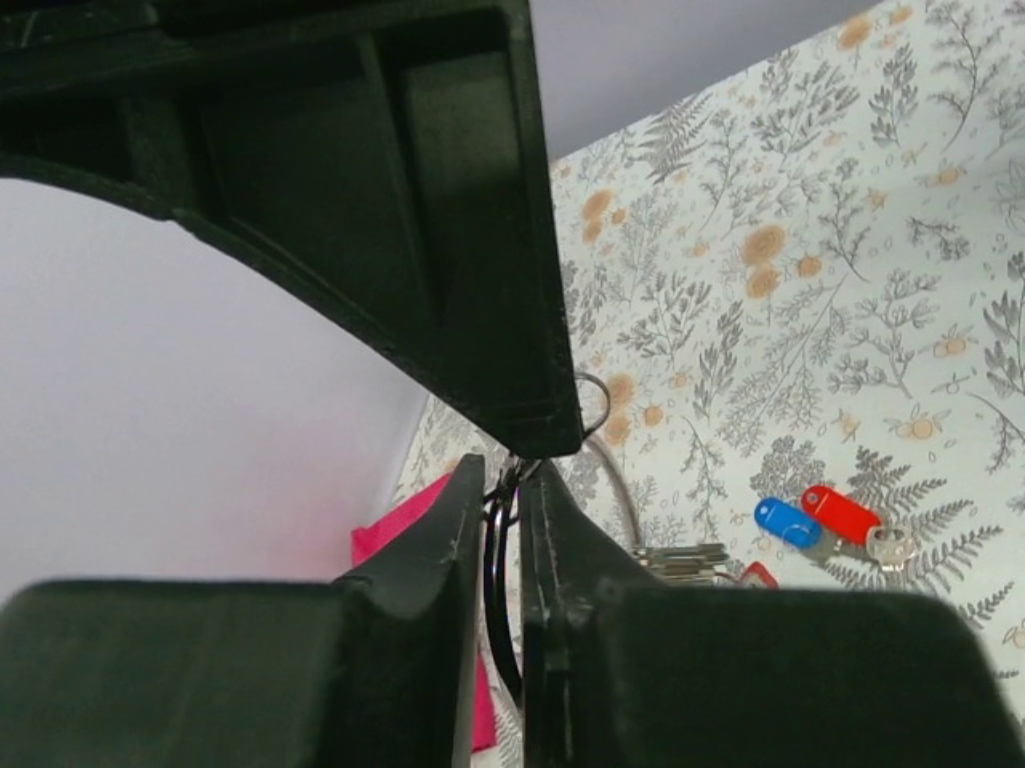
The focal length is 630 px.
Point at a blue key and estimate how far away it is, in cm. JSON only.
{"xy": [785, 520], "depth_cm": 41.1}
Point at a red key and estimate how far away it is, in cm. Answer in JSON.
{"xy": [830, 508], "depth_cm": 38.8}
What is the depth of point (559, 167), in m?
0.859
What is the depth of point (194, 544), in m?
0.678
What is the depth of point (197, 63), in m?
0.087
